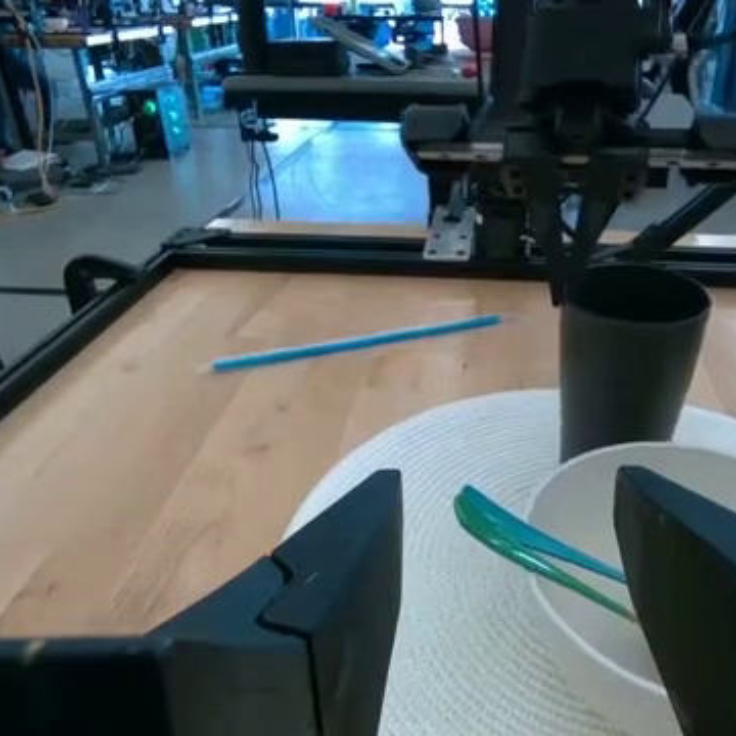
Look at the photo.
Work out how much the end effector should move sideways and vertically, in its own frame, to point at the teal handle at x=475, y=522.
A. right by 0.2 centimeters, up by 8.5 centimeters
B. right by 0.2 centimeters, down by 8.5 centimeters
B
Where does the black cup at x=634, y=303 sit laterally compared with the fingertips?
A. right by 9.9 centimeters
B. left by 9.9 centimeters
A
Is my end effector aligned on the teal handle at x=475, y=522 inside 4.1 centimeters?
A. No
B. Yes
A
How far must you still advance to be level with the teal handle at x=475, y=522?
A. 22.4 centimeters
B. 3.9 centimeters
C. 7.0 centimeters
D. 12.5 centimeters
D
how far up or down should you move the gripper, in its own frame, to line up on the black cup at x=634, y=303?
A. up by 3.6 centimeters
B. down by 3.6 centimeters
B
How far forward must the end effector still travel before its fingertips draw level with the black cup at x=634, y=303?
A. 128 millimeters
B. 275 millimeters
B
